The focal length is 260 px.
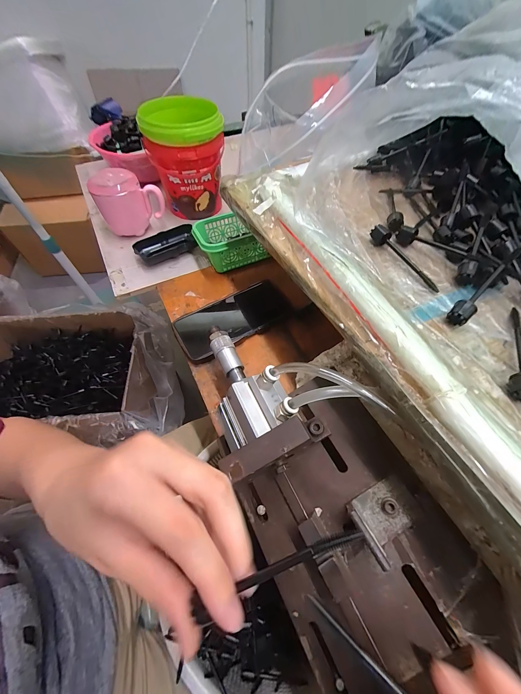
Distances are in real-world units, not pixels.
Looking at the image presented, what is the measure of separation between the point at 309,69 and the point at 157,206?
1.090 feet

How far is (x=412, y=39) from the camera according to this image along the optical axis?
0.34m

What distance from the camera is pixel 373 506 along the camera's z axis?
0.692 feet

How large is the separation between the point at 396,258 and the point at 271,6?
1.68 meters

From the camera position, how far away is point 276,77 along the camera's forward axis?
0.38 meters

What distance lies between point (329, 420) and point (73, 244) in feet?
4.57

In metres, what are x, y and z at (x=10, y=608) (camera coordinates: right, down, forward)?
(-0.176, 0.185, 0.181)

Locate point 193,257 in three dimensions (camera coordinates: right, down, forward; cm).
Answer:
(-11.9, -16.0, 45.7)

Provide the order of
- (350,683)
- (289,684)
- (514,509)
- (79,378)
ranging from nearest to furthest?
(514,509) < (350,683) < (289,684) < (79,378)

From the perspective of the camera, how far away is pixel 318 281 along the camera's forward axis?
0.748 ft

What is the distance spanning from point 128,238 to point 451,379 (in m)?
0.55

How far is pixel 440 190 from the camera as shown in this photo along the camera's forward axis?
29.0 centimetres

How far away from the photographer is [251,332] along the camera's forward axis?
359 mm

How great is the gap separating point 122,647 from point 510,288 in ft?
1.80

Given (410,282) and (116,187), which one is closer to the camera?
(410,282)

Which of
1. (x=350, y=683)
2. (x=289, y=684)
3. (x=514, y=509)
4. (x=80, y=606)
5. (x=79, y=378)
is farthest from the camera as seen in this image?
(x=79, y=378)

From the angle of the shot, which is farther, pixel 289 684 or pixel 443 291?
pixel 289 684

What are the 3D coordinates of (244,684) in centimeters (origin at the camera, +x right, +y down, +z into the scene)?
(-2.1, 44.0, 33.4)

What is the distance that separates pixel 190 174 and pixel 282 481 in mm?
486

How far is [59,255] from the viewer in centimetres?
97.6

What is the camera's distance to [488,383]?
0.571ft

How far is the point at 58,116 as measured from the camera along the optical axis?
115.2 cm

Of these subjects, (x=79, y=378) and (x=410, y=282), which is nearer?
(x=410, y=282)
